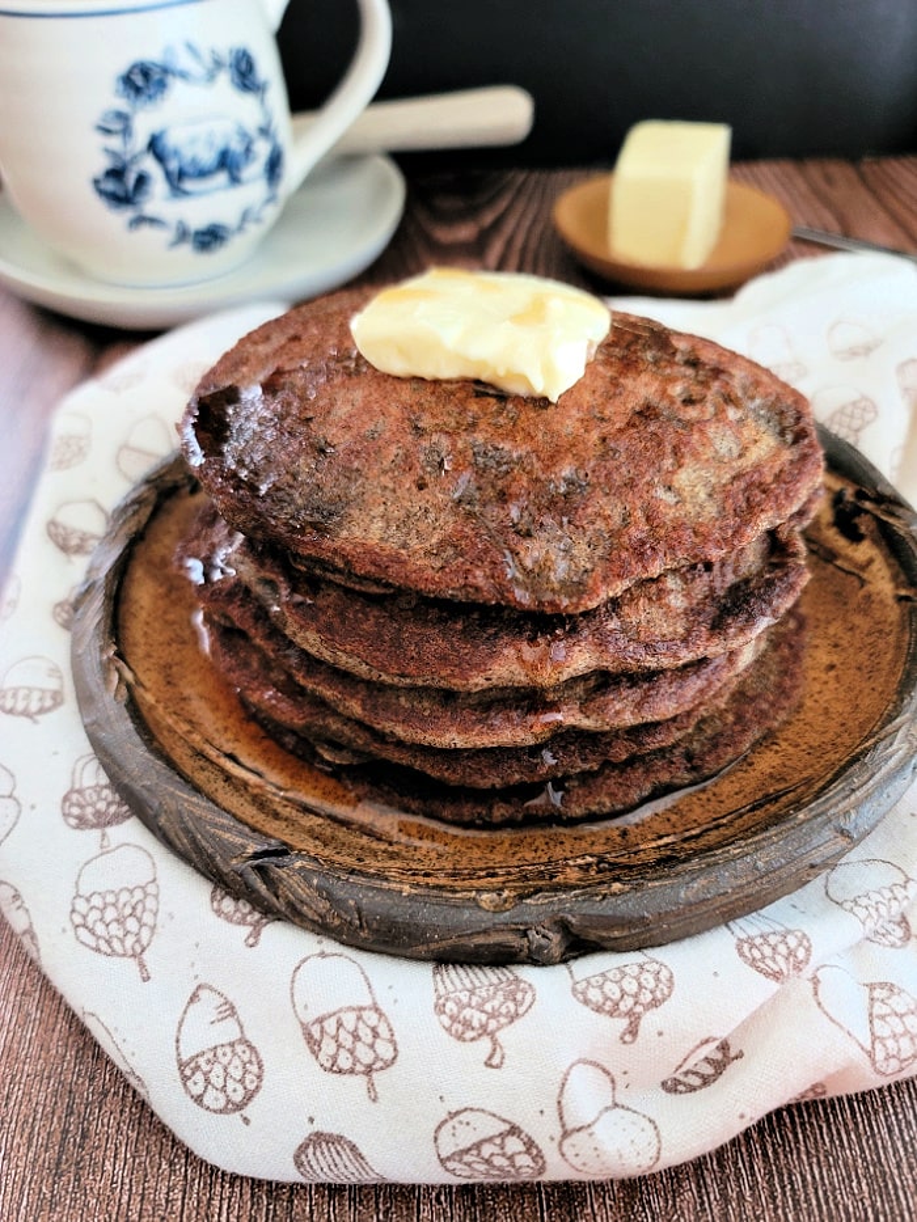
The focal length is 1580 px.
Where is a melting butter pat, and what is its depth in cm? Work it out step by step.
Location: (482, 330)
Edges: (351, 322), (603, 335)
Size in pixels = √((603 − 351)² + (335 − 322)²) = 252 px
Actual size ≈ 4.6 cm
Depth = focal length × actual size / size in pixels = 1580 × 4.6 / 252 = 28.8 cm
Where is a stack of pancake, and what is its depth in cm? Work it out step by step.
Location: (501, 569)
Edges: (191, 532), (794, 600)
Size in pixels = √((794 − 191)² + (600 − 532)²) = 607 px
Actual size ≈ 10.8 cm
Depth = focal length × actual size / size in pixels = 1580 × 10.8 / 607 = 28.1 cm
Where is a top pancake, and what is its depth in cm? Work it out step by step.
Location: (501, 464)
Edges: (186, 448), (820, 474)
Size in pixels = √((820 − 186)² + (474 − 448)²) = 635 px
Actual size ≈ 11.2 cm
Depth = focal length × actual size / size in pixels = 1580 × 11.2 / 635 = 27.9 cm
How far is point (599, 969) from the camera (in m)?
0.27
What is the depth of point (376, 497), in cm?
27.6
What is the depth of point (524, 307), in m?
0.29
